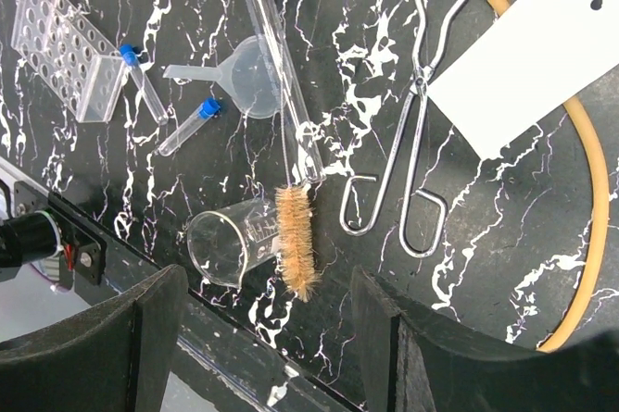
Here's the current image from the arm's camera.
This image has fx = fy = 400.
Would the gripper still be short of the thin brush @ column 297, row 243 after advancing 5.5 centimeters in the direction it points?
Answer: Yes.
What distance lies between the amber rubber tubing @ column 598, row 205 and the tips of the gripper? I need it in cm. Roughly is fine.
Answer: Approx. 20 centimeters.
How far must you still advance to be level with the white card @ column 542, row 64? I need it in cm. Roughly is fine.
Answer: Approx. 12 centimeters.
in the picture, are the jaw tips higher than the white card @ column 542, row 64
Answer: No.
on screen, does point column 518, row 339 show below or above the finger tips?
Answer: Below.
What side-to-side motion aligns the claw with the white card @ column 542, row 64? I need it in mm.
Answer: 150 millimeters right.
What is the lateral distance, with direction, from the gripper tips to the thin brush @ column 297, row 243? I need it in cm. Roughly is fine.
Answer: 2 centimeters right.
